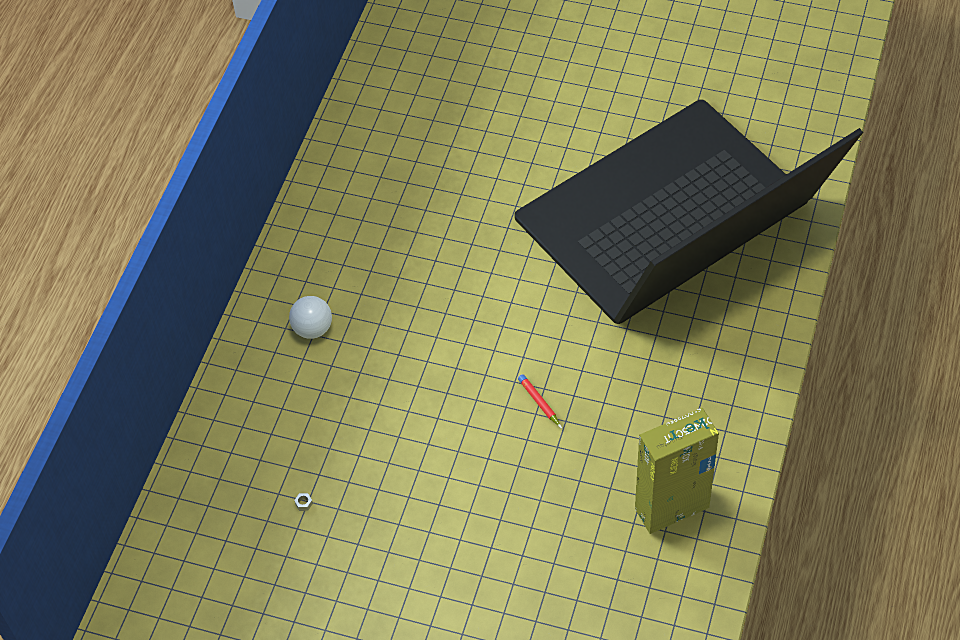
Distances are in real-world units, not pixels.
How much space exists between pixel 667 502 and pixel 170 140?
1.749 m

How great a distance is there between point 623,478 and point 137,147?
5.464ft

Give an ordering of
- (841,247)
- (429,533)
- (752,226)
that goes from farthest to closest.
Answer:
(841,247)
(752,226)
(429,533)

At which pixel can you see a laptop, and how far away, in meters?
[667, 207], 2.520 meters

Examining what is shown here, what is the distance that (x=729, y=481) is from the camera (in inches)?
90.00

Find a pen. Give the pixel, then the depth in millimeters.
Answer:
(538, 399), 2355 millimeters

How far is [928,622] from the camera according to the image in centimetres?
296.7

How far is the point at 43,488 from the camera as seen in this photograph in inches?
79.48

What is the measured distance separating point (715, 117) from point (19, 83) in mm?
1707

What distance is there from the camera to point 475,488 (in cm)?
229.5

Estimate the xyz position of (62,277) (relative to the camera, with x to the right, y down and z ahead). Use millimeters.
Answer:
(-788, -80, 3439)

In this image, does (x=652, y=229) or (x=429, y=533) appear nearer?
(x=429, y=533)

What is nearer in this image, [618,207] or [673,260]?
[673,260]

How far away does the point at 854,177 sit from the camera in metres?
3.497

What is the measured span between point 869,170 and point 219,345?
156.6cm

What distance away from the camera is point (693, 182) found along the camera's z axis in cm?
254.4

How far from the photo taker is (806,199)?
250.4 cm

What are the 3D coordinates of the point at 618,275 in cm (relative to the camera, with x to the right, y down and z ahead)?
(18.7, -6.0, 245.8)

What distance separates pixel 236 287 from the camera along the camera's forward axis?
248.9cm
